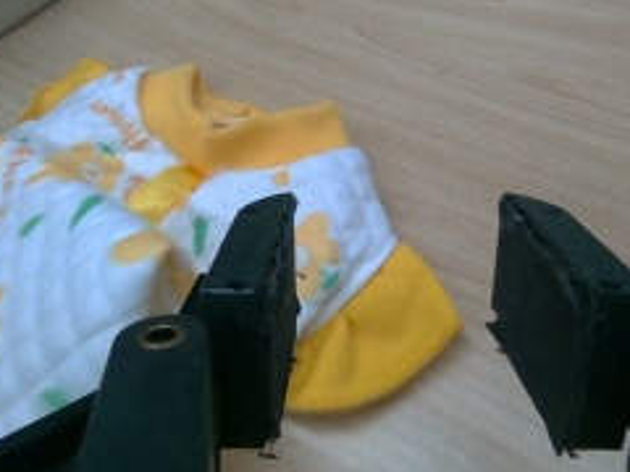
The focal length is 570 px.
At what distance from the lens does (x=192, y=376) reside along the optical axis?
0.208ft

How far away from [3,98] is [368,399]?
0.873 ft

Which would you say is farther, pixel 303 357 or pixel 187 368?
pixel 303 357

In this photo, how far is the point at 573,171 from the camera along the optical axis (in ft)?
0.661

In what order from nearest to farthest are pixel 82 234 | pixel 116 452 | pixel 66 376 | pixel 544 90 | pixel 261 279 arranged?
1. pixel 116 452
2. pixel 261 279
3. pixel 66 376
4. pixel 82 234
5. pixel 544 90

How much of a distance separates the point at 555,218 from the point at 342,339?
9.4 centimetres

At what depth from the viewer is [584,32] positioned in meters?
0.245

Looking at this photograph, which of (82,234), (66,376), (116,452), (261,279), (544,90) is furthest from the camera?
(544,90)

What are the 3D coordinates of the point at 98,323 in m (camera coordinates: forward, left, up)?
(0.134, 0.049, -0.020)

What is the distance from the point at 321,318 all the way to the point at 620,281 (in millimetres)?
112

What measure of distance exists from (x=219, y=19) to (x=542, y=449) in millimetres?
269

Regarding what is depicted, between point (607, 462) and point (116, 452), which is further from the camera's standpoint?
point (607, 462)

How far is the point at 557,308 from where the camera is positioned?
0.251 ft

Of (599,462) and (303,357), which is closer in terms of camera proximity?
(599,462)

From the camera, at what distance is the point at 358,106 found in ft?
0.812

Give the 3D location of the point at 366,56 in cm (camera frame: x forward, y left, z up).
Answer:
(26.8, -2.5, 8.6)

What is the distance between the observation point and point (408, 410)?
0.165m

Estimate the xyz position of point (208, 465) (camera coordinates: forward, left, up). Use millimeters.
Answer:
(53, 9, -20)

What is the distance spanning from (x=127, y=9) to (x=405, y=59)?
188mm

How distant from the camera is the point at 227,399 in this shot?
76 millimetres

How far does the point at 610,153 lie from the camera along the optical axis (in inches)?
7.97

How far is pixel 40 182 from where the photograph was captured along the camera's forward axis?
18.1 cm

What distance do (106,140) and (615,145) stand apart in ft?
0.655
